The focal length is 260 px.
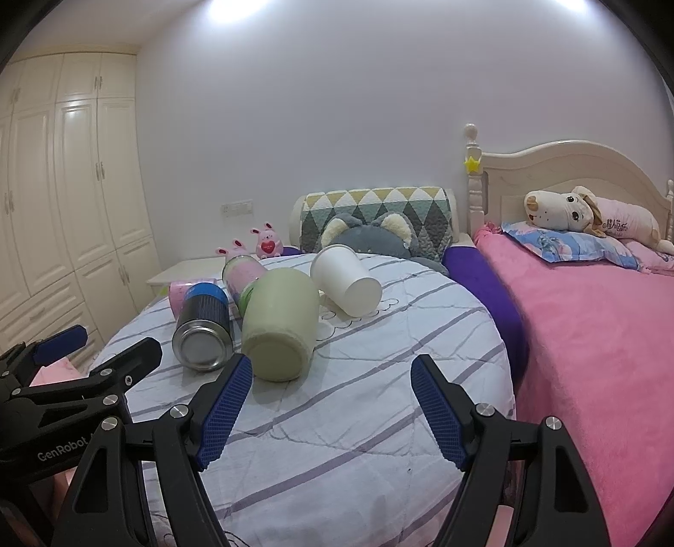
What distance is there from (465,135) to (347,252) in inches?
41.17

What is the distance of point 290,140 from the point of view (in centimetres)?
121.6

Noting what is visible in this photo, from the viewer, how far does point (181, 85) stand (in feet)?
3.921

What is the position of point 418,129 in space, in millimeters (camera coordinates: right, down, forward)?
(370, -660, 1041)

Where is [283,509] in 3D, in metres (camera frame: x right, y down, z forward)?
(-0.030, 0.135, 0.104)

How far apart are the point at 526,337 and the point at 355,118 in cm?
111.9

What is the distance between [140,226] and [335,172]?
1565 millimetres

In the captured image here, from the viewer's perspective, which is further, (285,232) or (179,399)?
(285,232)

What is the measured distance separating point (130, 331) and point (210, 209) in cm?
137.6

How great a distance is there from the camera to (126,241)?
1500 mm

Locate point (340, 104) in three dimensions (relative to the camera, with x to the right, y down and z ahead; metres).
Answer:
(0.022, -0.809, 1.082)

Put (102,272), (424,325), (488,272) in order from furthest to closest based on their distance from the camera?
1. (102,272)
2. (488,272)
3. (424,325)

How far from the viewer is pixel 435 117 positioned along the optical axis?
39.08 inches

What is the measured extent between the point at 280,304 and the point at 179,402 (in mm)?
137

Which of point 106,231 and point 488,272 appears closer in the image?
point 488,272

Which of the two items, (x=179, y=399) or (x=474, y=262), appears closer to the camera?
(x=179, y=399)

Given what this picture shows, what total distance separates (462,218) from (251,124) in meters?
1.190

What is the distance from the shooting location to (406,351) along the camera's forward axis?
235 mm

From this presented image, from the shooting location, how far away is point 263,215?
143.2 centimetres

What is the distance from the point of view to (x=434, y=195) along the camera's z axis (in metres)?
1.039

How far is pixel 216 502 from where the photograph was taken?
10.5 centimetres

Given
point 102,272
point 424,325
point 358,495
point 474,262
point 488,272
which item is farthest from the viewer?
point 102,272

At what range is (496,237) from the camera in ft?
3.228
